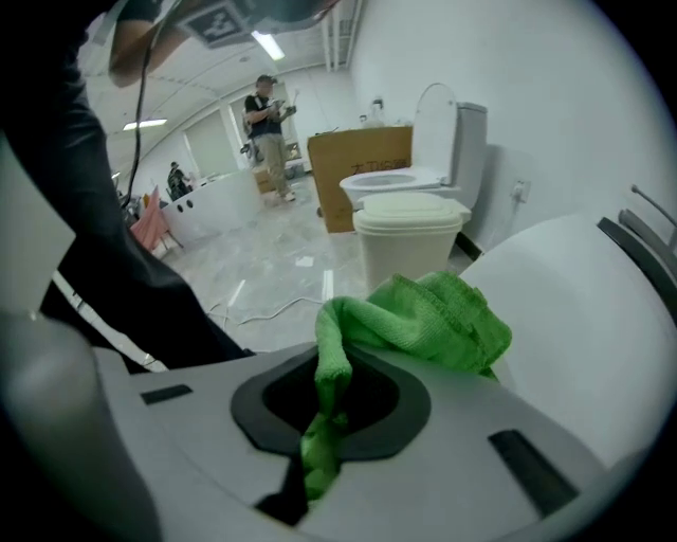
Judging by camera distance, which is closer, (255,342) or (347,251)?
(255,342)

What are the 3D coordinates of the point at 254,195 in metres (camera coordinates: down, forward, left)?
(-0.949, 1.896, 1.110)

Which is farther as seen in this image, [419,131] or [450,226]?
[419,131]

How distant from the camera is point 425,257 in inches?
15.09

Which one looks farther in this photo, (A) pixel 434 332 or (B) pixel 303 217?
(B) pixel 303 217

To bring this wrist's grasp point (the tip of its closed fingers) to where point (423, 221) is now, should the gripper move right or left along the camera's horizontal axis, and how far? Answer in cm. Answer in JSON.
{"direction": "right", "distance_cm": 20.0}

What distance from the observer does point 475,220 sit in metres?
0.651

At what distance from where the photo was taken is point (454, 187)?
508mm

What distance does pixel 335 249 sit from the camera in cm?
98.5

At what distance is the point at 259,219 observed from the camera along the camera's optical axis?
169.7cm

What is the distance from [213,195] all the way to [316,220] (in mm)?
1244

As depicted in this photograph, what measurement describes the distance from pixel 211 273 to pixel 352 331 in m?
1.371

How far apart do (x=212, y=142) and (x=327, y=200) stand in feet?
16.199

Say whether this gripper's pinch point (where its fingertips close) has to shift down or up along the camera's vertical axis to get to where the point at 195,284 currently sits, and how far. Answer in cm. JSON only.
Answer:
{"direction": "down", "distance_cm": 8.8}

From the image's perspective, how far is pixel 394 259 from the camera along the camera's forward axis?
0.398 m

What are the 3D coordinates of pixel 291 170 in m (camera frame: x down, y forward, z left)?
(-2.136, 3.199, 1.028)

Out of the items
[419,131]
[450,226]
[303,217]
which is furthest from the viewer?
[303,217]

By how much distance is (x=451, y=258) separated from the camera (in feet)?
2.566

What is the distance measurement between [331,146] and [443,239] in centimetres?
80.4

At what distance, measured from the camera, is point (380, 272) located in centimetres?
44.2

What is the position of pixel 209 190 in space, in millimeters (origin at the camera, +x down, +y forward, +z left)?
(-825, 1359, 1380)

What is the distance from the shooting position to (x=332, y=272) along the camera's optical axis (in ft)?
2.745

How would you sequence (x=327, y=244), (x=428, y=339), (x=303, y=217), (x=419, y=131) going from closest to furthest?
1. (x=428, y=339)
2. (x=419, y=131)
3. (x=327, y=244)
4. (x=303, y=217)

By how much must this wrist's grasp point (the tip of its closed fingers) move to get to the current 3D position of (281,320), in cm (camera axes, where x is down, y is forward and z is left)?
(18.8, 56.1, 23.9)

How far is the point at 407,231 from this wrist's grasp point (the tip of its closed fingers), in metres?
0.313

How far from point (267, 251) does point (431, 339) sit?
119.7cm

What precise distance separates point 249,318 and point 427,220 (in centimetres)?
81.7
